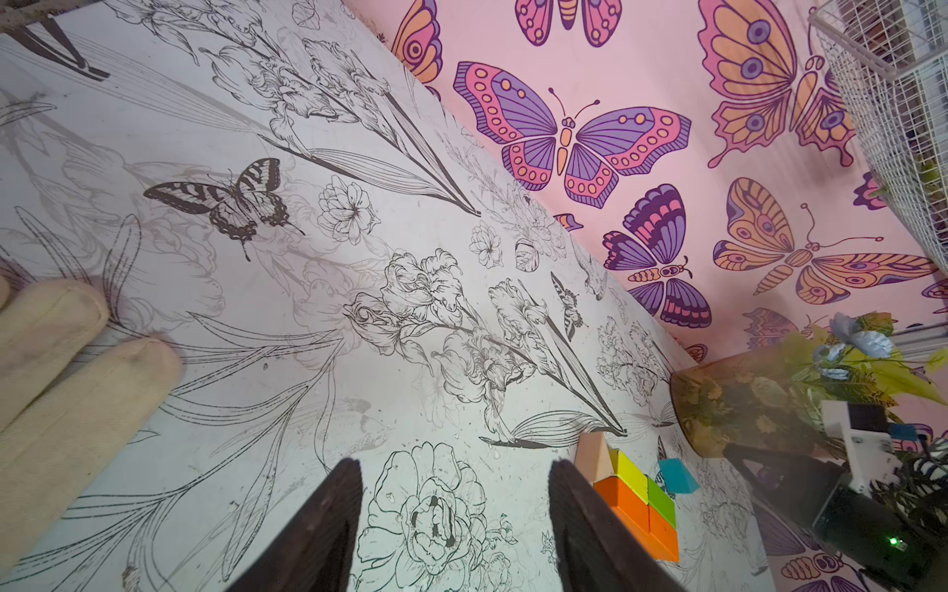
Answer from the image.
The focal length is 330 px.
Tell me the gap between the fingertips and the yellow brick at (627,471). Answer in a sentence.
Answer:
The gap between the jaw tips and the yellow brick at (627,471) is about 0.356 meters.
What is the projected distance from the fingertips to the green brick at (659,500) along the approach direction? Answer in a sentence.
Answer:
Moving straight along its axis, the tool tip reaches the level of the green brick at (659,500) after 0.178 meters.
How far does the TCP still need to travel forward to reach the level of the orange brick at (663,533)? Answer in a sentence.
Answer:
Moving straight along its axis, the tool tip reaches the level of the orange brick at (663,533) after 0.149 meters.
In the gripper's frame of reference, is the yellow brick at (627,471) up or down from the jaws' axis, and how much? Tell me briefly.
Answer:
Move the gripper 0.244 meters down.
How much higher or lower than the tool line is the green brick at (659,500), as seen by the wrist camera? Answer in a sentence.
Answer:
To line the gripper up with the green brick at (659,500) in its own frame, it must move 0.290 meters down.
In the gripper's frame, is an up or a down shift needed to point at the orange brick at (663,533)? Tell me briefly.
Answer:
Shift down.
